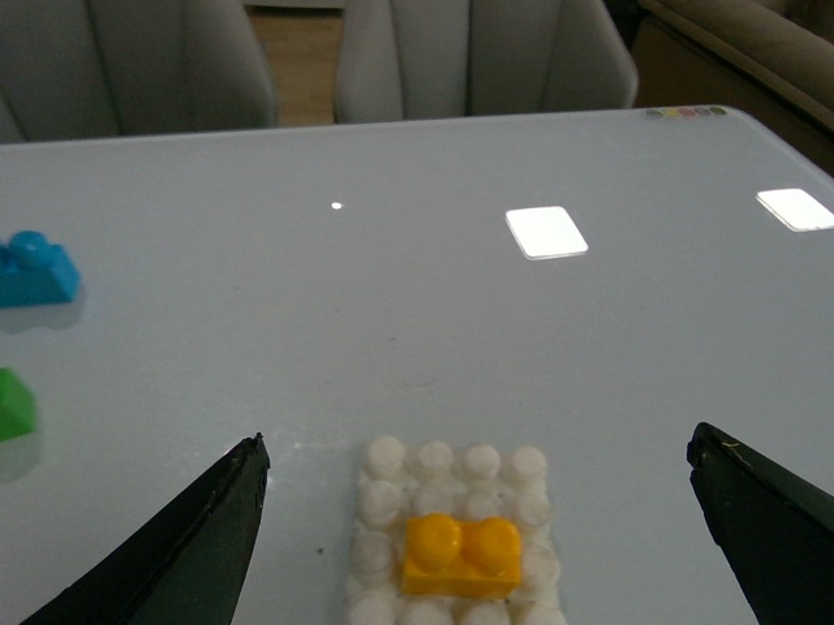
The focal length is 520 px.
Query: Looking down the gripper's axis, how far ahead of the tips is the green brick at x=16, y=397?
(a) 4.1 inches
(b) 14.1 inches
(c) 7.6 inches
Result: (c)
Query: Looking down the gripper's axis, how far ahead of the tips is the yellow block at x=459, y=559?
(a) 3.9 inches
(b) 7.8 inches
Result: (a)
Query: Would the gripper have to move left or right to meet the green brick at x=16, y=397?
(a) right
(b) left
Result: (b)
